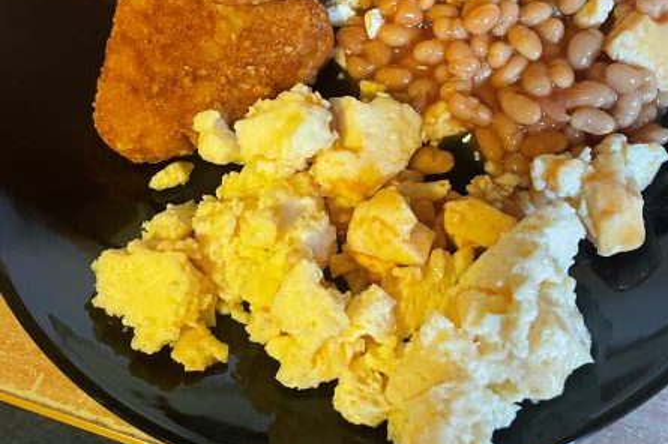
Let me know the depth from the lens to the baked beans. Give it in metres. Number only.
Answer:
0.466
